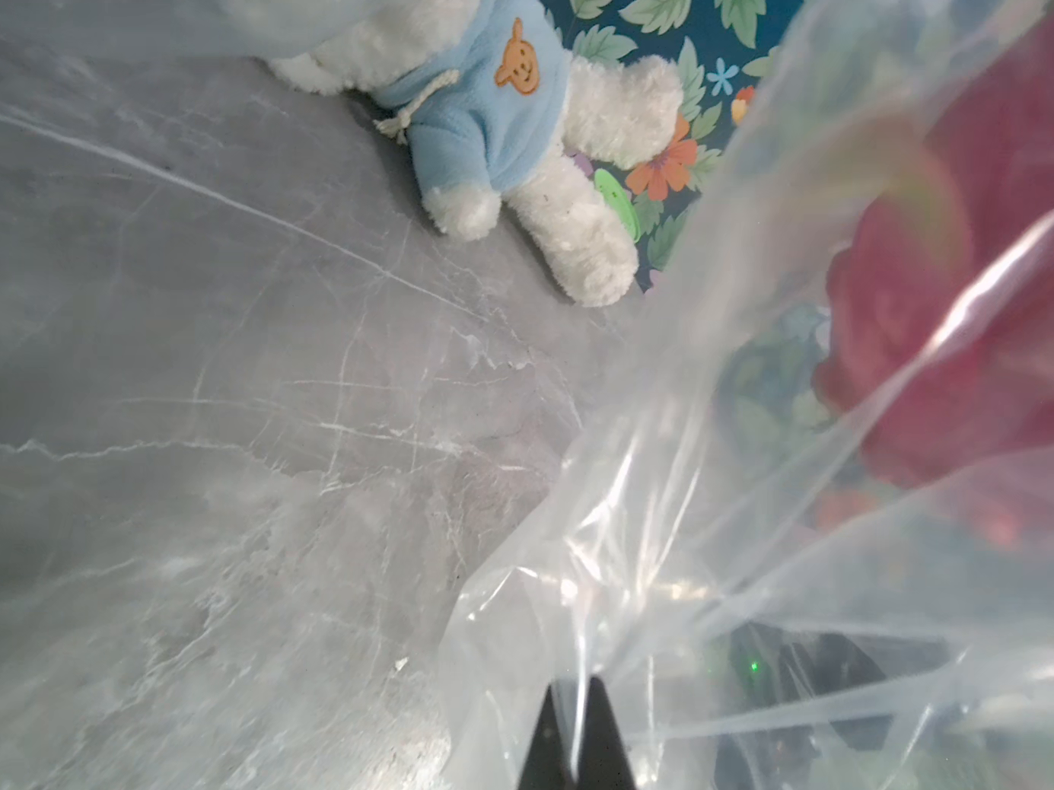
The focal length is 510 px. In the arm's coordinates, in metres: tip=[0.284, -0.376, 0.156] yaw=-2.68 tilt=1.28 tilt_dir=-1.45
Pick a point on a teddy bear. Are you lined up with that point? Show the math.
Teddy bear: at (459, 57)
Spot straight below the gripper: (261, 761)
Error right in the picture ≈ -0.042 m, ignoring height (the point only appears right of the landing spot because of the viewpoint)
Error up in the picture ≈ 0.311 m
Picture right, in the arm's axes = (cos(yaw), sin(yaw)) = (cos(-2.68), sin(-2.68)) = (-0.895, -0.445)
Picture up, in the arm's axes = (-sin(yaw), cos(yaw)) = (0.445, -0.895)
Move = error right · picture right + error up · picture up = -0.042 · (-0.895, -0.445) + 0.311 · (0.445, -0.895) = (0.176, -0.260) m
Goal = tip + move = (0.284, -0.376) + (0.176, -0.260) = (0.460, -0.636) m
Distance to move = √(0.176² + (-0.260)²) = 0.314 m
Lined up (within 0.02 m)? 0.314 ≥ 0.02, so no
